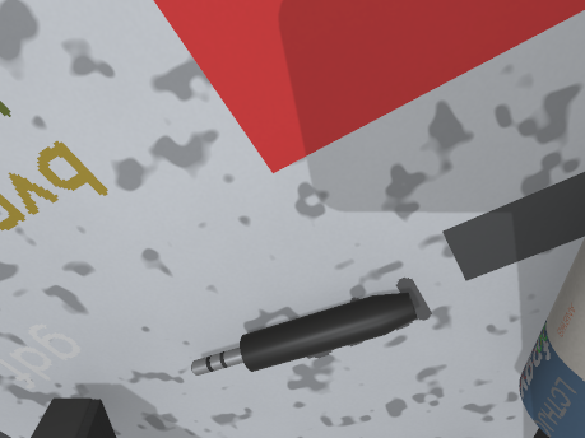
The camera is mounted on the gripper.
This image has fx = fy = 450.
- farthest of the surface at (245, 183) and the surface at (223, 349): The surface at (223, 349).
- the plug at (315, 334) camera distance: 3.5 in.
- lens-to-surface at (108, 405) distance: 4.6 in.
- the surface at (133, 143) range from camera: 3.0 in.
